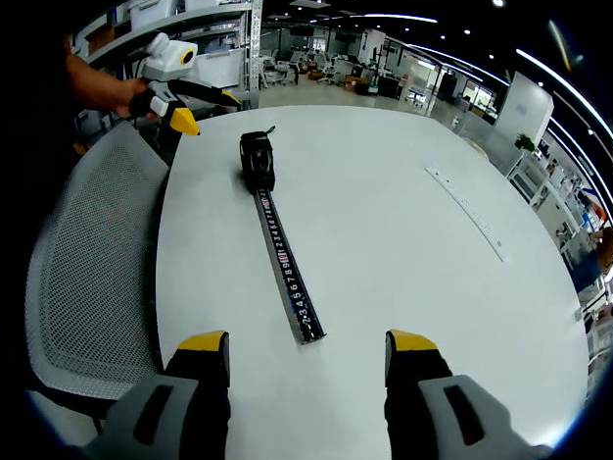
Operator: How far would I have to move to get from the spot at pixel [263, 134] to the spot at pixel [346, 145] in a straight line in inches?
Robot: roughly 9.4 inches
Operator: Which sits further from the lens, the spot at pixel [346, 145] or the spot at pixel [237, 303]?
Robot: the spot at pixel [346, 145]
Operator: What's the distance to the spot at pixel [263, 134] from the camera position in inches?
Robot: roughly 11.5 inches
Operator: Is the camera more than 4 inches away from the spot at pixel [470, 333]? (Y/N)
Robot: Y
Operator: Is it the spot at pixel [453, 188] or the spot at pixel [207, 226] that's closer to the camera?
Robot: the spot at pixel [207, 226]
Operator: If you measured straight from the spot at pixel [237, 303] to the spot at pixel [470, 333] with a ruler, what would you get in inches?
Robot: roughly 12.4 inches
